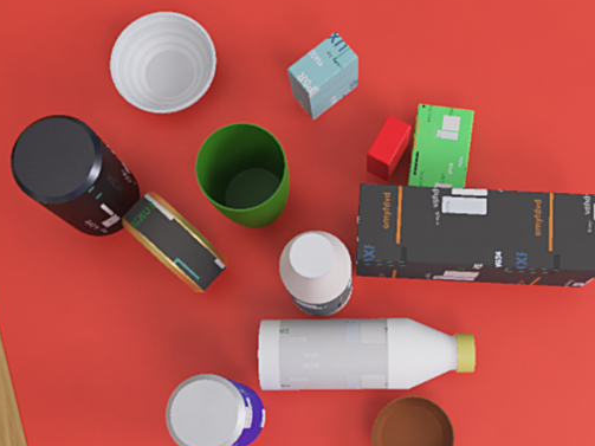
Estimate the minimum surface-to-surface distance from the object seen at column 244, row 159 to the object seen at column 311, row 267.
1.2 inches

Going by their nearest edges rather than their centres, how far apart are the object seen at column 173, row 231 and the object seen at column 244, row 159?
0.9 inches

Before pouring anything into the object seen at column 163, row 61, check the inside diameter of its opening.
3.3 inches

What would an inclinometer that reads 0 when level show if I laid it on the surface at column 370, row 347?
6 degrees

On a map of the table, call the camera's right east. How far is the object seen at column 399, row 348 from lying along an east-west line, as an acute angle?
0 degrees

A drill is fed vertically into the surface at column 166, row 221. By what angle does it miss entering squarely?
5 degrees

